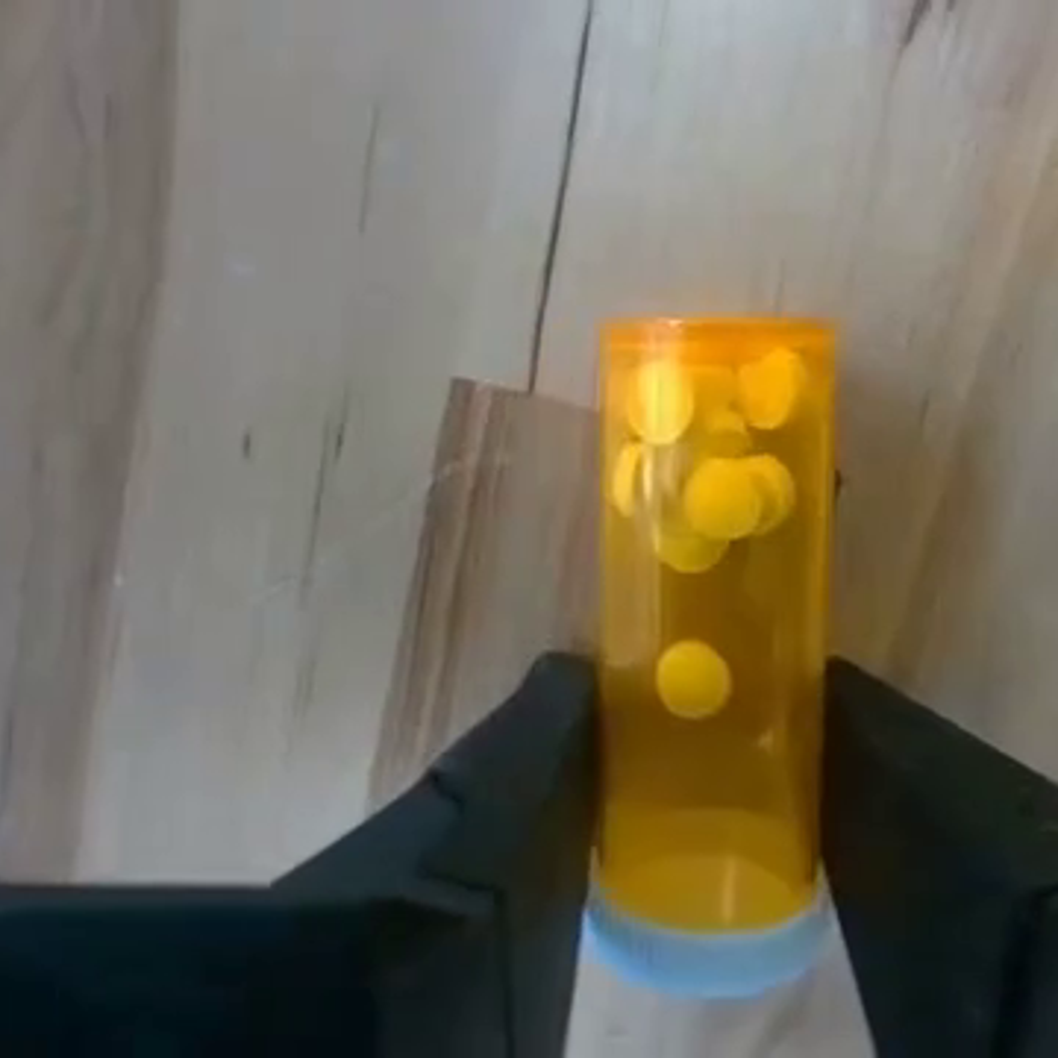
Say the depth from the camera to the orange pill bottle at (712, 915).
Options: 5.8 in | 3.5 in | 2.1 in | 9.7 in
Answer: 3.5 in
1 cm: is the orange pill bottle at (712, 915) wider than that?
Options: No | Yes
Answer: Yes
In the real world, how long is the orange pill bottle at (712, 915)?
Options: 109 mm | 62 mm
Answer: 62 mm
